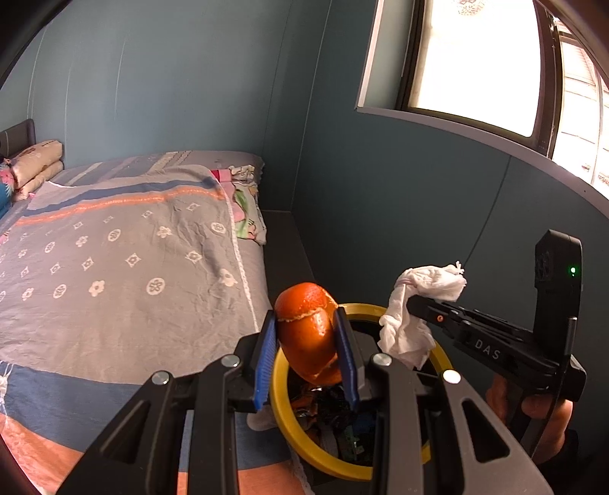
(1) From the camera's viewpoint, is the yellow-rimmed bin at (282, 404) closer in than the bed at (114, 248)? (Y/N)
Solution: Y
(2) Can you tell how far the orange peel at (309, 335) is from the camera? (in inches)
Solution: 4.2 inches
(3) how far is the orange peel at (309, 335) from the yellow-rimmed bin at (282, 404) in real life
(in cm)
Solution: 17.0 centimetres
